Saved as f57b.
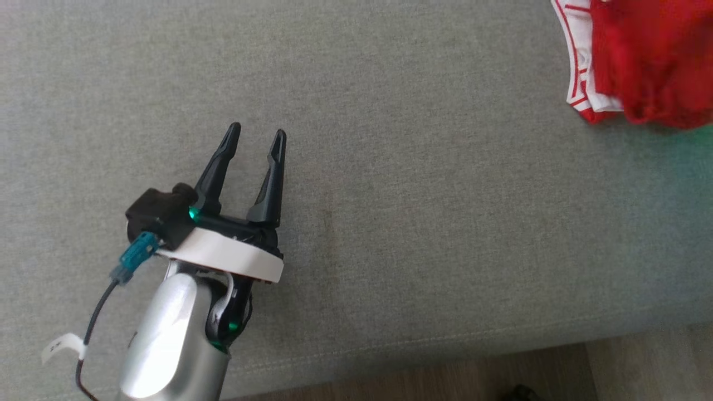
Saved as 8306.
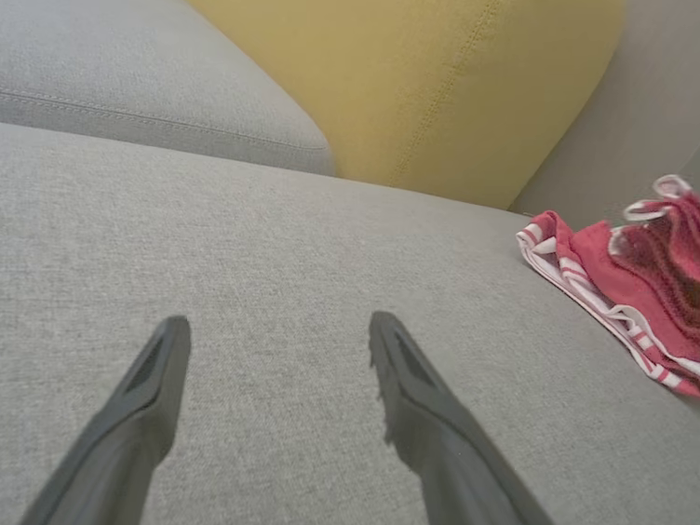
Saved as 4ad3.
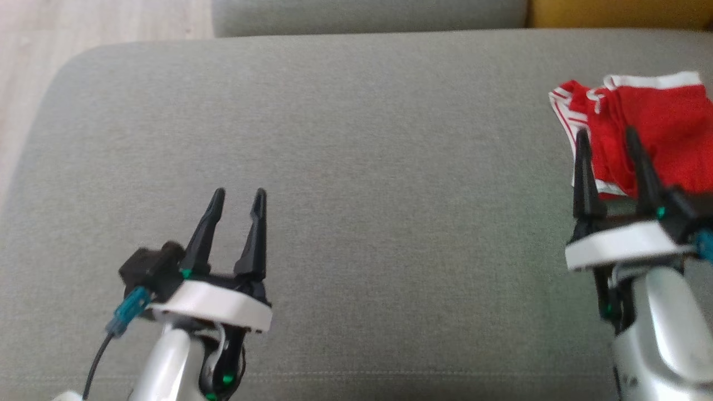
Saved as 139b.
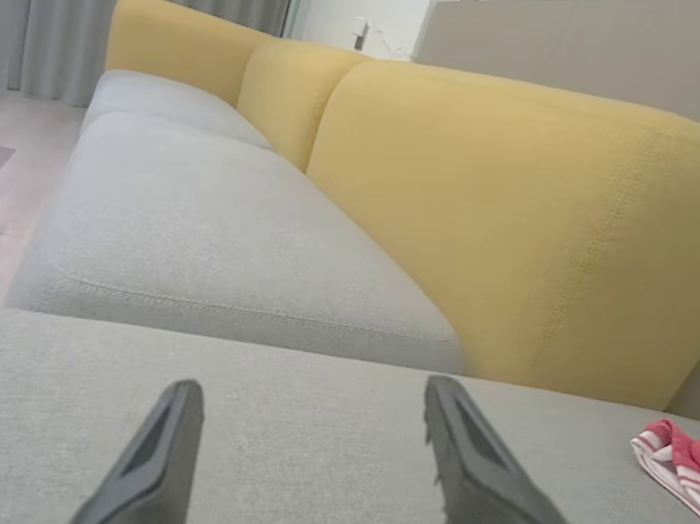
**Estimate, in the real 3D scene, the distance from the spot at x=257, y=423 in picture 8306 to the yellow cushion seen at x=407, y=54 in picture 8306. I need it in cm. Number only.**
57.9

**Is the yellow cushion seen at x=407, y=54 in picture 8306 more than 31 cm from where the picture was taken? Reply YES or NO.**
YES

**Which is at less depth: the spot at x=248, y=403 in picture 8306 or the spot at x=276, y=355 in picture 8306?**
spot at x=248, y=403 in picture 8306

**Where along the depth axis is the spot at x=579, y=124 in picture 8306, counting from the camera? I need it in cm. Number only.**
77.9

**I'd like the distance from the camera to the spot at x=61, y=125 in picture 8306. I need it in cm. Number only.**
40.6

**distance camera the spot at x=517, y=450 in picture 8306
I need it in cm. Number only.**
19.9

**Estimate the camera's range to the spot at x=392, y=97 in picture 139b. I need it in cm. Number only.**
128.3

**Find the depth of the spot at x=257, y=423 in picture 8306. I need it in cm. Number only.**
14.9

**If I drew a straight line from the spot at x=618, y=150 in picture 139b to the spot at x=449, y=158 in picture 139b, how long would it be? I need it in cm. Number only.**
32.7

